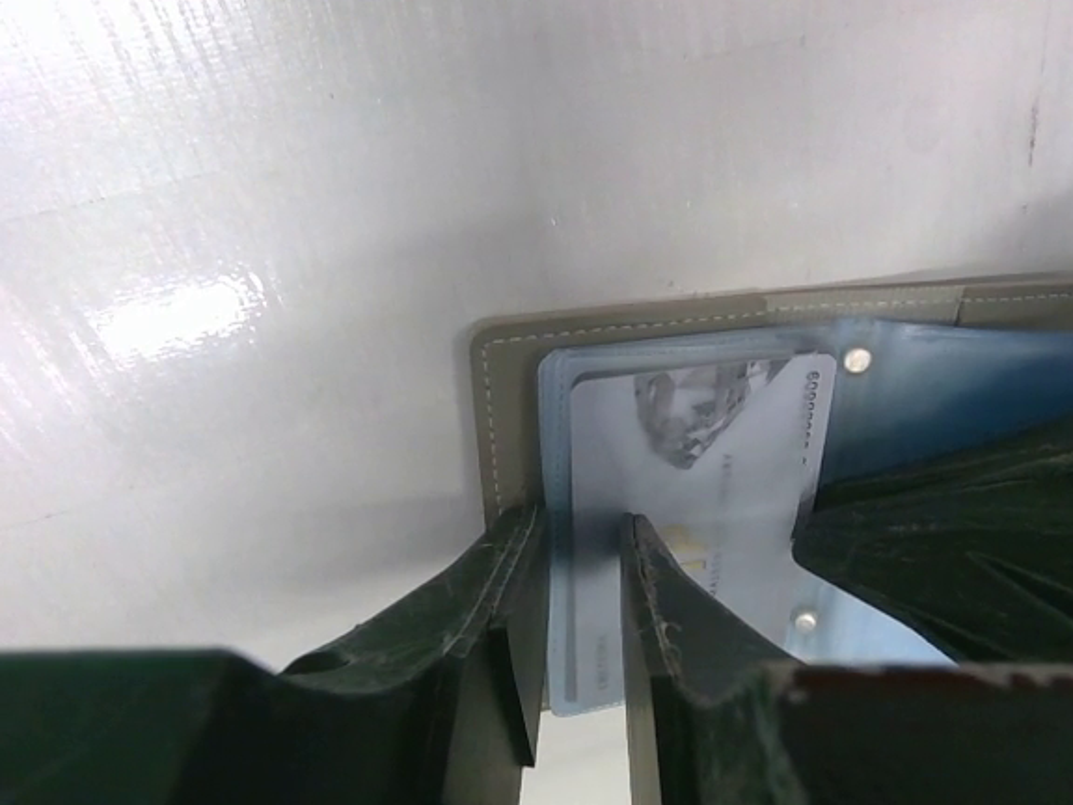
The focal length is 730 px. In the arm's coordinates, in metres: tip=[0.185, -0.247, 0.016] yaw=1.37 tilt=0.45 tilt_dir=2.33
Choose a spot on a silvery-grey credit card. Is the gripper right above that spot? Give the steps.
Silvery-grey credit card: pixel (710, 451)
Spot straight below the gripper: (574, 501)
Gap right in the picture: about 0.026 m
Gap up in the picture: about 0.014 m
Picture right, in the arm's axes = (cos(yaw), sin(yaw)) = (cos(1.37), sin(1.37)) = (0.199, 0.980)
Picture up, in the arm's axes = (-sin(yaw), cos(yaw)) = (-0.980, 0.199)
Move = gap right * picture right + gap up * picture up = 0.026 * (0.199, 0.980) + 0.014 * (-0.980, 0.199) = (-0.009, 0.028) m
New position = tip + move = (0.185, -0.247) + (-0.009, 0.028) = (0.176, -0.219) m
Length of the move = sqrt((-0.009)^2 + 0.028^2) = 0.029 m
Lined up (within 0.02 m)? 0.029 >= 0.02, so no
